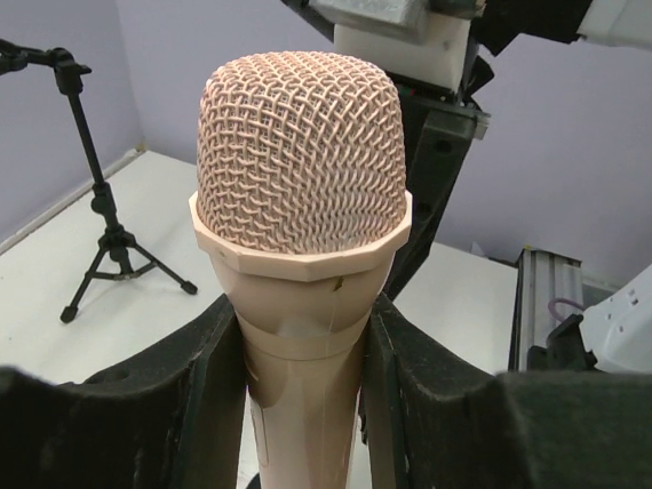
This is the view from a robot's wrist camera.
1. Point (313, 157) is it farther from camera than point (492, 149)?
No
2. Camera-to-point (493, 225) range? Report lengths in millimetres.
Approx. 742 mm
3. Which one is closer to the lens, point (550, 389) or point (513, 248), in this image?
Point (550, 389)
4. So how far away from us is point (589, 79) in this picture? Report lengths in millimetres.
Approx. 562 mm
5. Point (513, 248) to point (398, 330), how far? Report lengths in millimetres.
Approx. 721 mm
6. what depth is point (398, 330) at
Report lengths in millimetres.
Approx. 101 mm
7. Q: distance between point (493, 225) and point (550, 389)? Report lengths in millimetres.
Approx. 757 mm
